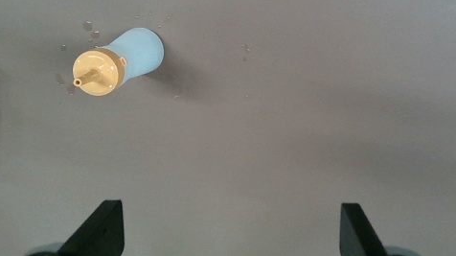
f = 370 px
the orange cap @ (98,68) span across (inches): 2.2
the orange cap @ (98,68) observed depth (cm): 41.5
